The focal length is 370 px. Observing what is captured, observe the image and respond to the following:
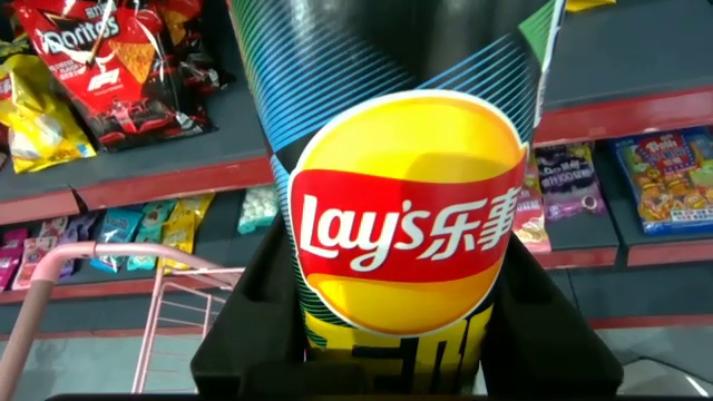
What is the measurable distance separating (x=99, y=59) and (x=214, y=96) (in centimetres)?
15.0

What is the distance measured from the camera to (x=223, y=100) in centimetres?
55.7

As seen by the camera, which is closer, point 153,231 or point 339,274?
point 339,274

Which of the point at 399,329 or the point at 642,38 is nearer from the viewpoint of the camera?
the point at 399,329

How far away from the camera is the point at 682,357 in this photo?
91.3 centimetres

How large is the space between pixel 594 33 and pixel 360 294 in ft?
1.59

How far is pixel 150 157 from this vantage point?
0.54 meters

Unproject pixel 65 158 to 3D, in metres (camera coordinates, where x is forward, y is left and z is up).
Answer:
(0.602, 0.487, 0.080)

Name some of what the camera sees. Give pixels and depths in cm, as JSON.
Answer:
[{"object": "can", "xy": [407, 212], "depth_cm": 5.2}]

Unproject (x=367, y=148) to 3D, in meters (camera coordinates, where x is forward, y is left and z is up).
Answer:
(0.048, -0.001, 0.008)

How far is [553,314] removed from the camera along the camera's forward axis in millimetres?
71

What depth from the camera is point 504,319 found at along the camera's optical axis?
0.239 ft

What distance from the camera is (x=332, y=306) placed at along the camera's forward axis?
0.07 metres

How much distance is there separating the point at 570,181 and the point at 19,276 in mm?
1623

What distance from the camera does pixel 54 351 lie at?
161.9 centimetres

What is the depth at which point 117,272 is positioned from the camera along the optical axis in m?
0.97

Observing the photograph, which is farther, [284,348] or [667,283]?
[667,283]

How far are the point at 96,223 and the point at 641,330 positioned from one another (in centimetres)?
159.0
